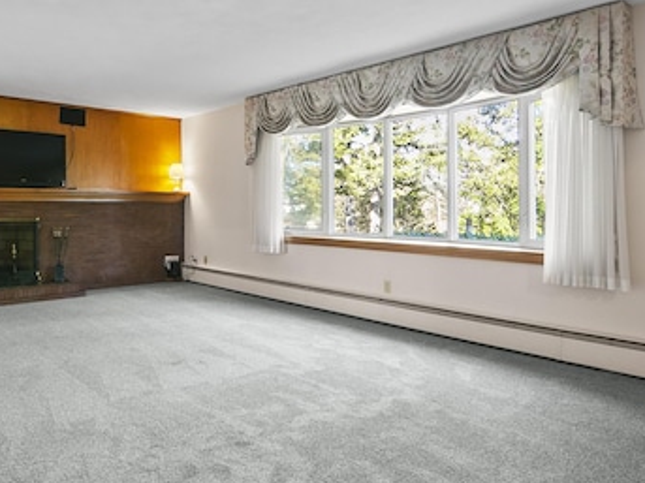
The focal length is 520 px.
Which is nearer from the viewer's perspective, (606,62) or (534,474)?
(534,474)

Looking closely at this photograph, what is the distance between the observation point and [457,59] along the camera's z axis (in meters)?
4.37

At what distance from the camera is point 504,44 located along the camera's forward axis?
13.5 feet

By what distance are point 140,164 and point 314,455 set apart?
228 inches

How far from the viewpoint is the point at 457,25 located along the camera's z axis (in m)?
3.98

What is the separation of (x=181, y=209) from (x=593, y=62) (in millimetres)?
5663

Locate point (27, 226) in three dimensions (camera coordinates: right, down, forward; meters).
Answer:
(-3.74, -0.19, 6.11)

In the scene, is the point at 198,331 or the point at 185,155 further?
the point at 185,155

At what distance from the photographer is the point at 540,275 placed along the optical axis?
4233mm

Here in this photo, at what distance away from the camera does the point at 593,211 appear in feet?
12.7

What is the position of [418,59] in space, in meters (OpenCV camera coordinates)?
(0.80, -1.60, 4.62)

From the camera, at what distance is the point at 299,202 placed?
6192 millimetres

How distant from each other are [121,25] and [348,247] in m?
3.05

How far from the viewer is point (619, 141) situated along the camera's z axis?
149 inches

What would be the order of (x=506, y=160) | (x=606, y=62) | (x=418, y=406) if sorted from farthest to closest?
(x=506, y=160) → (x=606, y=62) → (x=418, y=406)

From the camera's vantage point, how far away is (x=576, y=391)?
11.5ft

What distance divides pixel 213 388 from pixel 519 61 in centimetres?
320

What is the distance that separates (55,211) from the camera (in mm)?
6344

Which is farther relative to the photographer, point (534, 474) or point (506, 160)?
point (506, 160)

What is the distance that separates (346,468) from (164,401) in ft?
3.92

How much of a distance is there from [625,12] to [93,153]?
233 inches

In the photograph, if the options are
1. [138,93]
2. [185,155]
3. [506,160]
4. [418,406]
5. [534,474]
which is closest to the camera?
[534,474]

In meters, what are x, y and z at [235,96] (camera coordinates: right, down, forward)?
(-1.10, -1.80, 6.26)
